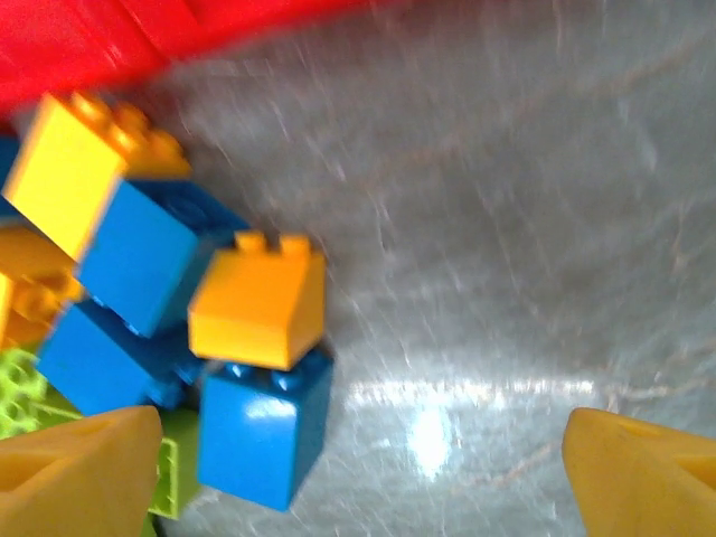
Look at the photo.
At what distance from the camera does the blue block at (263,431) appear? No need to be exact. 13 cm
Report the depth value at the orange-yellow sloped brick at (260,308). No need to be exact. 13 cm
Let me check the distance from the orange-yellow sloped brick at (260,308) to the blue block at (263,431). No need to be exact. 4 cm
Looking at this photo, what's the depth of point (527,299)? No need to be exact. 13 cm
